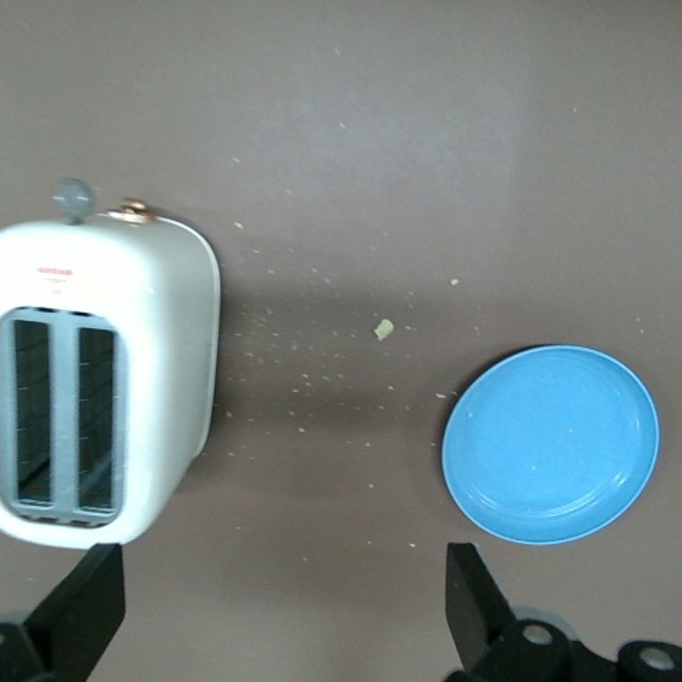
left or right of the gripper, the blue plate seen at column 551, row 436? Format: JSON

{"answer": "right"}

How far is the blue plate in front of your fingers, counting only the direction they point, in cm? Format: JSON

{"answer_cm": 35.1}

